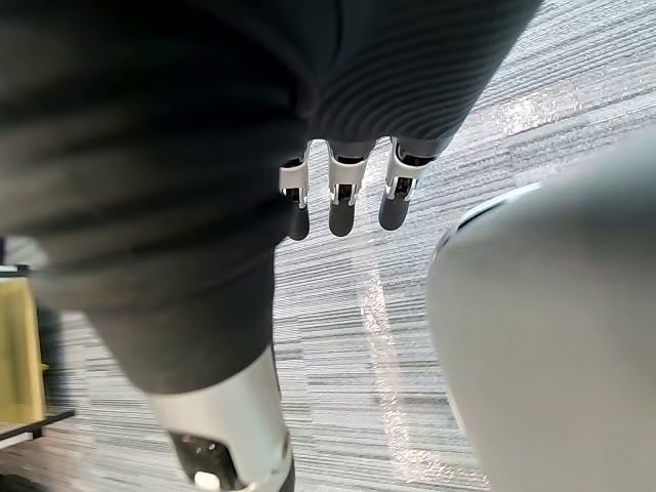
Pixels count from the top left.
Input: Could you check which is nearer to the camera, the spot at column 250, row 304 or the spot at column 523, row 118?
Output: spot at column 250, row 304
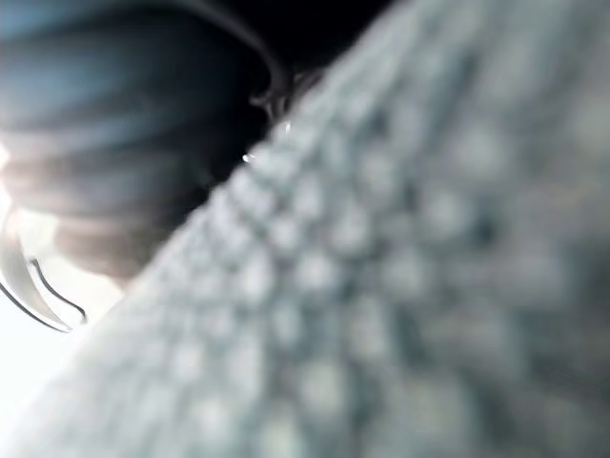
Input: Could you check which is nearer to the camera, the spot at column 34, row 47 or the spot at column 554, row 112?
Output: spot at column 554, row 112
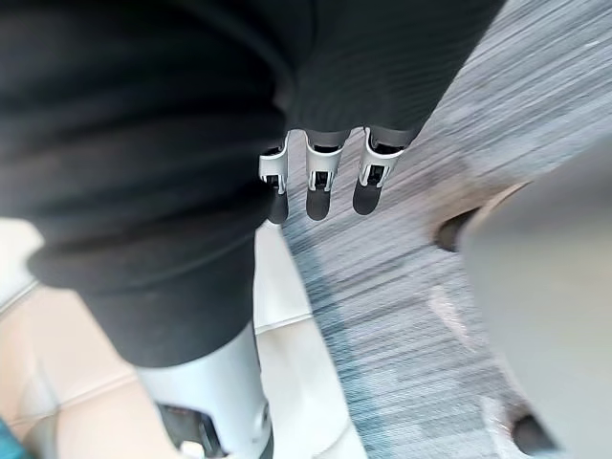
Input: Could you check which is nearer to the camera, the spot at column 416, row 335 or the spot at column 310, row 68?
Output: spot at column 310, row 68
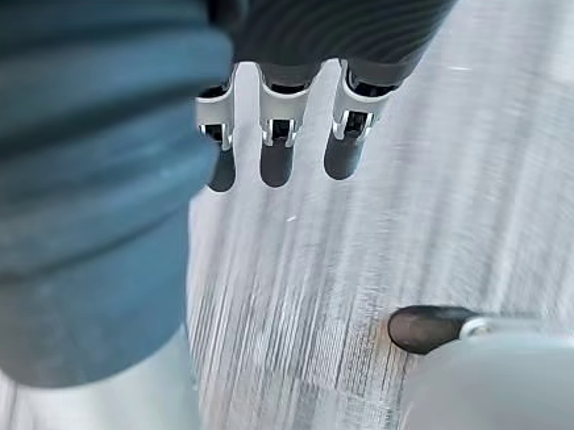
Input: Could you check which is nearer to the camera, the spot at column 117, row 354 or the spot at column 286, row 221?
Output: spot at column 117, row 354
